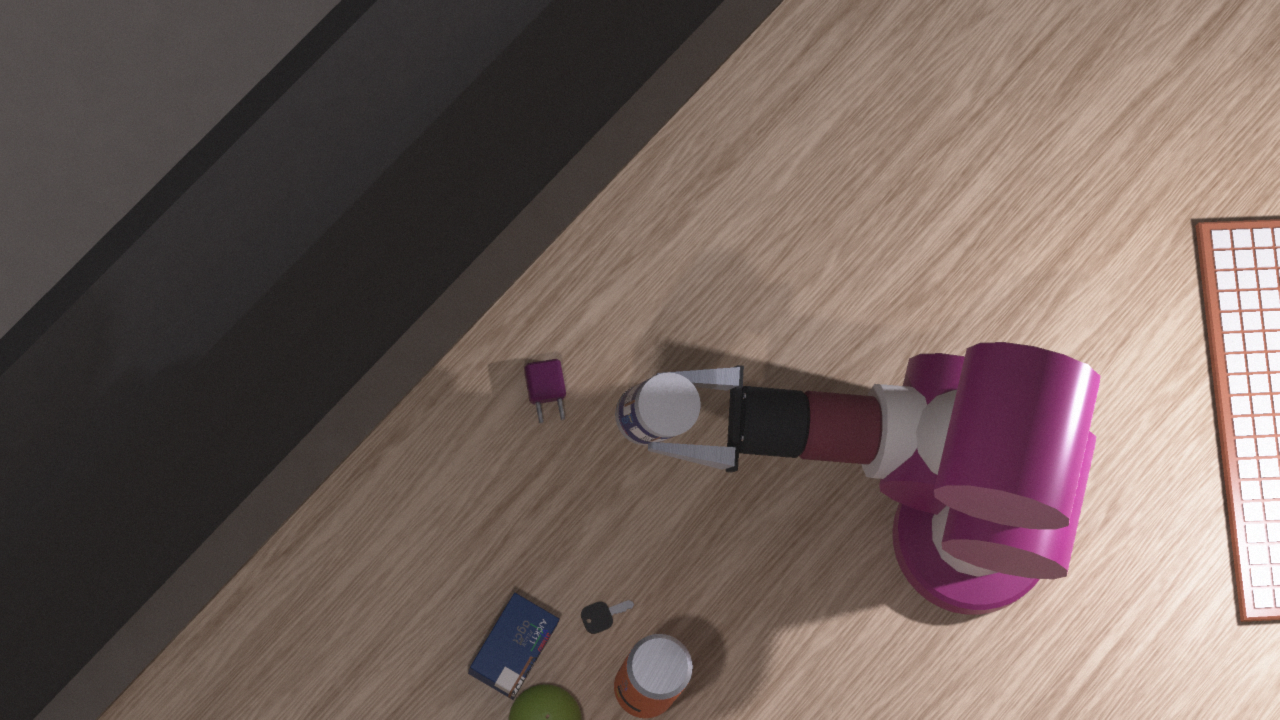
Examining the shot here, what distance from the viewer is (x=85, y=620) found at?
304.3 cm

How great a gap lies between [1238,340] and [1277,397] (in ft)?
0.198

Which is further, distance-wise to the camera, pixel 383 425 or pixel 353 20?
pixel 383 425

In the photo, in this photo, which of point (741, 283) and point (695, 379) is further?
point (741, 283)

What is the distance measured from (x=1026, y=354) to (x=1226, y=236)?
0.528 m

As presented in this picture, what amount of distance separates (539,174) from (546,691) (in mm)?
1045

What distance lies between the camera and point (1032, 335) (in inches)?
100.81

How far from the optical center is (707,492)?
8.202 ft

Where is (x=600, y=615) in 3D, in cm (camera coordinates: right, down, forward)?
(-3.4, 21.7, 246.2)

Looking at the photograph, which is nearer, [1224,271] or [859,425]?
[859,425]

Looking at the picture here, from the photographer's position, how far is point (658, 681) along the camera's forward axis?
2322 mm

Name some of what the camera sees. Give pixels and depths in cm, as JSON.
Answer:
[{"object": "can", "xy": [652, 676], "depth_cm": 232.2}, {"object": "bottle", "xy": [657, 409], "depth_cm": 230.0}]

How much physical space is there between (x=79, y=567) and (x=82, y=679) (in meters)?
0.435

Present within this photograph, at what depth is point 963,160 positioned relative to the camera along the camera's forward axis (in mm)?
2594

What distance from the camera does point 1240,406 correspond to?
2544 millimetres

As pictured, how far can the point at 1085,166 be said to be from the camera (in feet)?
8.541

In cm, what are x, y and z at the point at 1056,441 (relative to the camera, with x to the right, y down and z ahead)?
(30.3, 5.9, 211.2)

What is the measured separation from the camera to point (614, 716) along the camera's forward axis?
244.6cm
